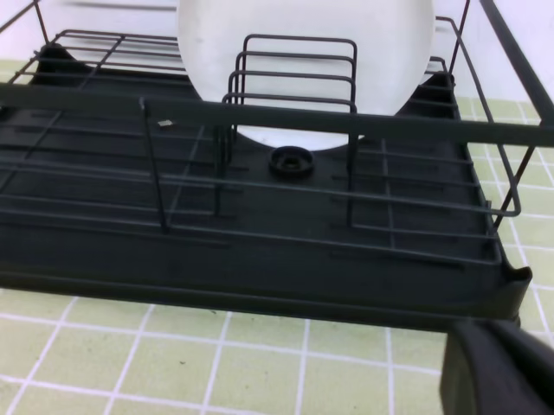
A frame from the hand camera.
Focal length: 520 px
Input: Please report how much more distance separates the camera from the shelf @ x=260, y=259 than from the spot at pixel x=20, y=394. Report lengths in centimetres. Leave out the unit.
Output: 7.6
Input: What distance is the spot at pixel x=60, y=398 from the camera at (centimetres)? Leave out the unit.
Output: 28.5
Input: Based on this photo, what's the distance between the plate @ x=215, y=42 and the shelf @ x=260, y=259 (centimetres)? Leave out the unit.
Output: 16.2
Input: How far is the plate @ x=215, y=42 from where the picture was taken (centimetres)? Leave out the unit.
Output: 38.5
Input: The spot at pixel x=315, y=254 and the spot at pixel x=125, y=188: distance (centimetres)? Leave out the unit.
Output: 15.8
Input: Which object has the greater depth, the spot at pixel x=125, y=188 or the spot at pixel x=32, y=297?
Output: spot at pixel x=125, y=188
Input: Is the spot at pixel x=385, y=28 less than 20cm away from where the picture was taken?
Output: Nope
